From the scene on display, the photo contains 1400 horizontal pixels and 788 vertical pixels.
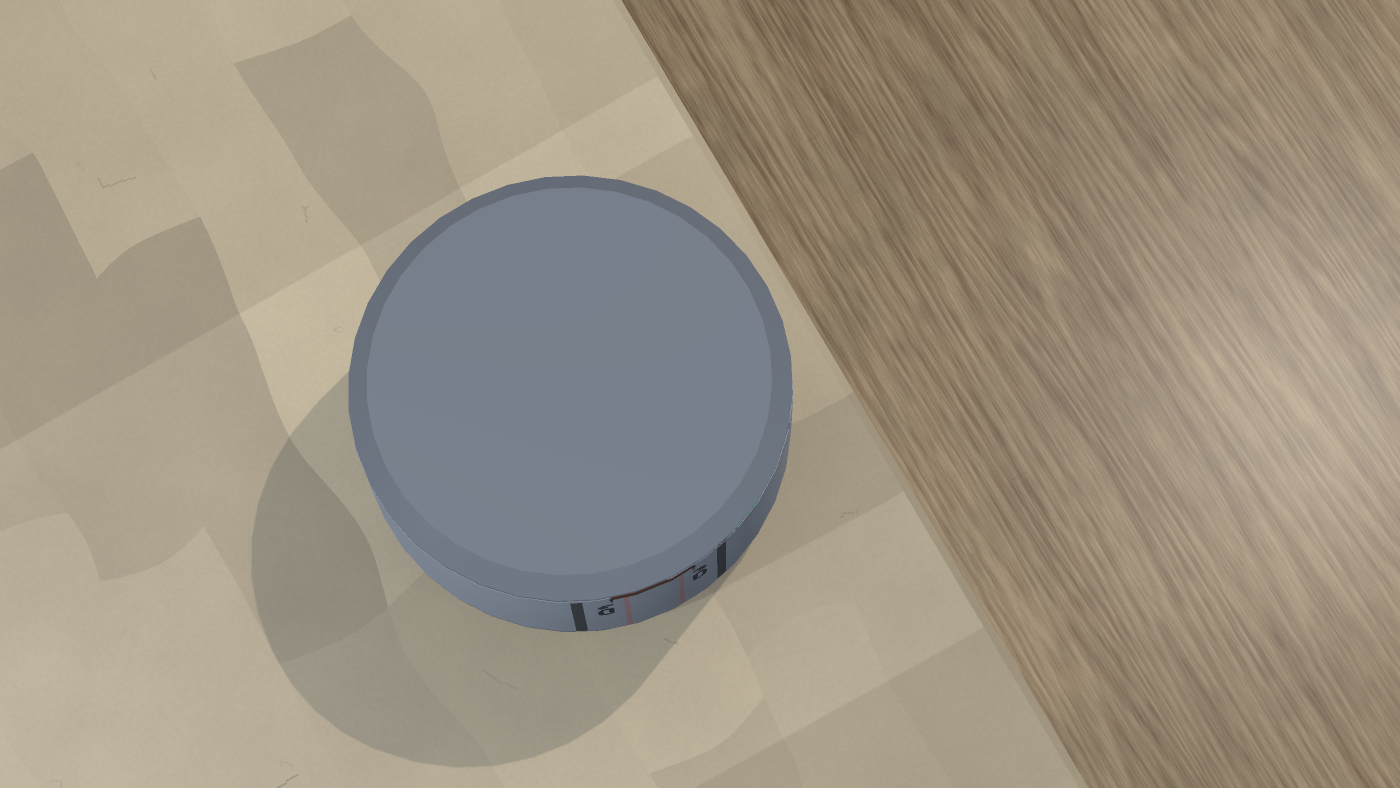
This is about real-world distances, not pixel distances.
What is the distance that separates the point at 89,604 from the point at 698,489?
0.126 metres

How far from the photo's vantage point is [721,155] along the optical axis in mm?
1523

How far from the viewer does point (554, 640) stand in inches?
23.60

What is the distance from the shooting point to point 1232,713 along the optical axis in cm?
143.8

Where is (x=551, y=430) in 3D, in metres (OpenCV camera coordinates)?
(-0.028, 0.007, 0.575)

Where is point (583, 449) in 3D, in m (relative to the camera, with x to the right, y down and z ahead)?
(-0.022, 0.010, 0.574)

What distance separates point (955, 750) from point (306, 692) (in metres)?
0.127

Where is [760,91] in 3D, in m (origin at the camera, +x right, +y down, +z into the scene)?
(0.030, -0.152, 1.532)

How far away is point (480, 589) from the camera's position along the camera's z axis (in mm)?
575

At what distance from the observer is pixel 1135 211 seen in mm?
1511

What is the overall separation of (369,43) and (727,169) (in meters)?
0.888

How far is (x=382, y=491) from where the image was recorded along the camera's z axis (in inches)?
22.64

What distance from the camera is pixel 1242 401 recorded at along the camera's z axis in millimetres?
1482

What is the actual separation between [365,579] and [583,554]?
5.7 centimetres

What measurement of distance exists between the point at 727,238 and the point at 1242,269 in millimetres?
950

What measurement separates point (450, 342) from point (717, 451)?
0.055 meters

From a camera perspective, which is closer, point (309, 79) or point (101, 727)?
point (101, 727)

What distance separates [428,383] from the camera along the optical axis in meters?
0.578

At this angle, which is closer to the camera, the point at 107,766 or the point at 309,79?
the point at 107,766

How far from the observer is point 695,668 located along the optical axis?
0.597 metres
